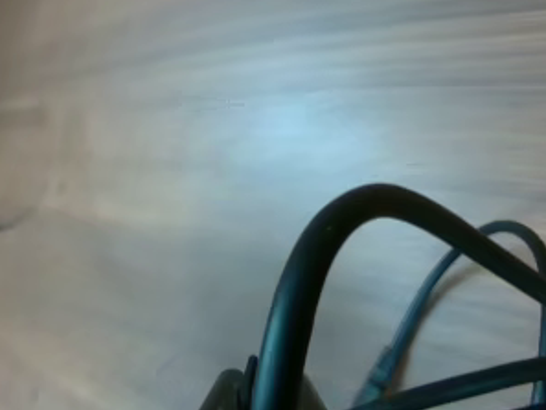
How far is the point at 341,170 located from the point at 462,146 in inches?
3.07

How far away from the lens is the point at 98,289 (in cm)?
50.9

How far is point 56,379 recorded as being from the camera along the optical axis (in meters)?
0.526

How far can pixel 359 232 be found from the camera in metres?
0.356

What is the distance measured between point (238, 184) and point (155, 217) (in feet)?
0.294

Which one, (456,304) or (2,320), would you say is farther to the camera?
(2,320)

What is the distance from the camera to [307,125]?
395 millimetres

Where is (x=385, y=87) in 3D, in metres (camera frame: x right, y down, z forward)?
(0.068, -0.072, 0.361)

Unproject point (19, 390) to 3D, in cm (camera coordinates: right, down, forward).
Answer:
(-23.7, 17.3, 56.0)

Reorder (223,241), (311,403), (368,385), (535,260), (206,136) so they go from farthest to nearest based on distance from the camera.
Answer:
(206,136), (223,241), (368,385), (535,260), (311,403)

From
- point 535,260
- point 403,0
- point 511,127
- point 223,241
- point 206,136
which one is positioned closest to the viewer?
point 535,260

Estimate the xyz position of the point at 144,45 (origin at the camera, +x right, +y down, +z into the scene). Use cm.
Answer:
(-11.5, -14.4, 52.9)

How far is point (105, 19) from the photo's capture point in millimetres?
577

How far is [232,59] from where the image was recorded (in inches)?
17.81

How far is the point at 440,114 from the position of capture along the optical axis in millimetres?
335

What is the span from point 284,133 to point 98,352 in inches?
9.59

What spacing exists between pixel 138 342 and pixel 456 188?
0.273 metres

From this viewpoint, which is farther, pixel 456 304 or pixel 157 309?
pixel 157 309

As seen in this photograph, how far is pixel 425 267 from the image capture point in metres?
0.326

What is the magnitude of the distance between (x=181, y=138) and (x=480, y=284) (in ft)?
0.863

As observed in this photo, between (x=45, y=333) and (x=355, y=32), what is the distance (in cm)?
38.7

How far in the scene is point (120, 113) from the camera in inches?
20.98

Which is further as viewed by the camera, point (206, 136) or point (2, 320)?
point (2, 320)
